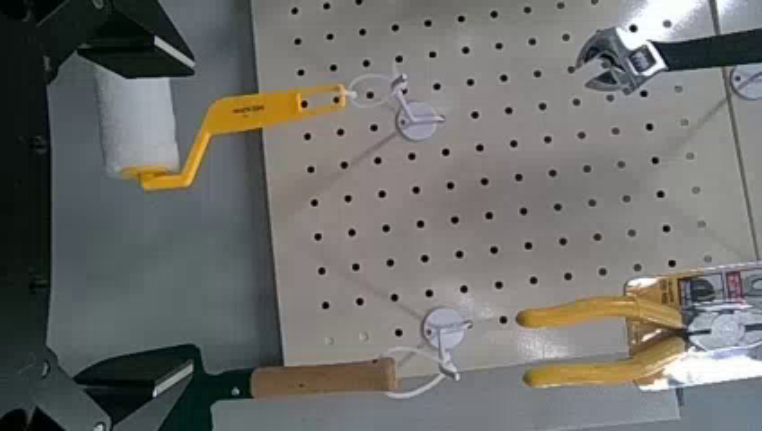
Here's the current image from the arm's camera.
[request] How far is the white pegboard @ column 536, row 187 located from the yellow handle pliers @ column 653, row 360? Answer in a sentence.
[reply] That's roughly 0.149 meters.
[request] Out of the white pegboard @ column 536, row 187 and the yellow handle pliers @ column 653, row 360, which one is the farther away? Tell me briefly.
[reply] The white pegboard.
